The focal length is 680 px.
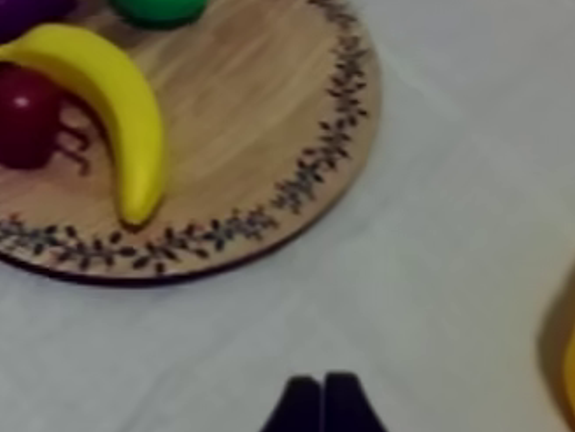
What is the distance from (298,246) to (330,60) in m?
0.136

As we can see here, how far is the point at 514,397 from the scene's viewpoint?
13.78 inches

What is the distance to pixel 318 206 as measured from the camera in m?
0.368

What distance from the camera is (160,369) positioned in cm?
31.3

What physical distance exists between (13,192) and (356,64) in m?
0.227

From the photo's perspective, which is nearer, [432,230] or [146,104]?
[146,104]

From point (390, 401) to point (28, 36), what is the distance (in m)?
0.287

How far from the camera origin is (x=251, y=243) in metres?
0.347

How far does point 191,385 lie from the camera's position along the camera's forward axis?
0.313 metres

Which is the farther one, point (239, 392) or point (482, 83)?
point (482, 83)

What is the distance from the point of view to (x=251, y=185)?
37.0 cm

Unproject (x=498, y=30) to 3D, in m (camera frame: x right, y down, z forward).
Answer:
(0.167, -0.150, 0.516)

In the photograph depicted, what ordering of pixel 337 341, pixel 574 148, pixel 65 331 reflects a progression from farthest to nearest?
pixel 574 148 → pixel 337 341 → pixel 65 331

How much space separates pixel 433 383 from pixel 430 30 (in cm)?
27.2

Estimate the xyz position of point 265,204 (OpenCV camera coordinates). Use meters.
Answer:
(-0.012, -0.006, 0.364)

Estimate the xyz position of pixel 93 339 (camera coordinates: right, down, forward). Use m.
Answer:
(-0.093, 0.058, 0.312)

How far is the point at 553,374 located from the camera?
1.192 ft

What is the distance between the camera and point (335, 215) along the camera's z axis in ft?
1.256

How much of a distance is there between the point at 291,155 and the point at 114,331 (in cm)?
14.1

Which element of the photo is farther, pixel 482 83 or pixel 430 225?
pixel 482 83

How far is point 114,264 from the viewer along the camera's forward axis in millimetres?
326

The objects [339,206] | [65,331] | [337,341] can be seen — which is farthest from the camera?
[339,206]

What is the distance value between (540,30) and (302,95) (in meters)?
0.250
